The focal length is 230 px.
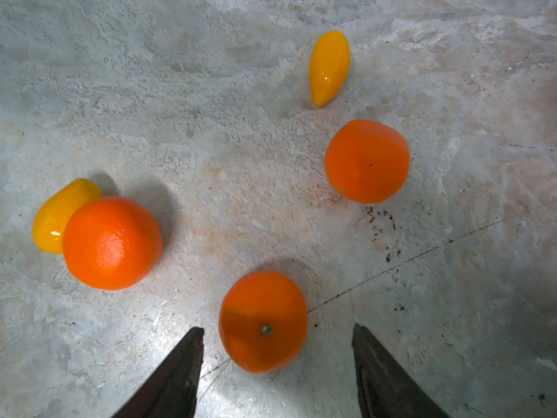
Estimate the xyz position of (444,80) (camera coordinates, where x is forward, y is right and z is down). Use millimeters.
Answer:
(159, 111, -80)

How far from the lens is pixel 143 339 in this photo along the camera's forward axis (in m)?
0.127

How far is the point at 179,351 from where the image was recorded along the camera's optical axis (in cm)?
8.3

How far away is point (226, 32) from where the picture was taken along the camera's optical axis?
0.526 feet

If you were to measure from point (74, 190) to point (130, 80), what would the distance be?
77 mm

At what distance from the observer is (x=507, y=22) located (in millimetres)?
168

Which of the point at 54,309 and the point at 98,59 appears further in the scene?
the point at 98,59

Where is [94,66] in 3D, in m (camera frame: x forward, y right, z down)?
(0.154, -0.124, -0.089)

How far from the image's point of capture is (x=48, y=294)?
0.130 meters

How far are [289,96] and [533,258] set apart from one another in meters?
0.171

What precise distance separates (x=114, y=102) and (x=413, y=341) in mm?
224

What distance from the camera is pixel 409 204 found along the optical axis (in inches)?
5.64

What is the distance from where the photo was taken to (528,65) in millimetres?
163

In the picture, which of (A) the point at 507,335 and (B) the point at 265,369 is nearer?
(B) the point at 265,369

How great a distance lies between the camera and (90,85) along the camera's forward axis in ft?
0.496

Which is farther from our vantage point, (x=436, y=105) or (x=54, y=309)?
(x=436, y=105)

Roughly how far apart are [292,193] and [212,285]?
0.221 ft

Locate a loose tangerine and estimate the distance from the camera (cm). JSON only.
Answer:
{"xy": [264, 323], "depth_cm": 10.4}
